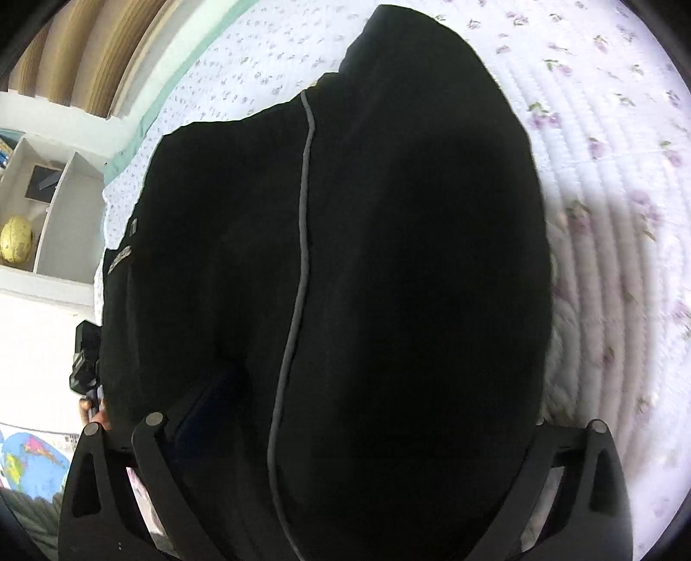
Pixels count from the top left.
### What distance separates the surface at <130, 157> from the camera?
636 mm

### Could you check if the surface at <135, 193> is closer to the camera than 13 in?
nope

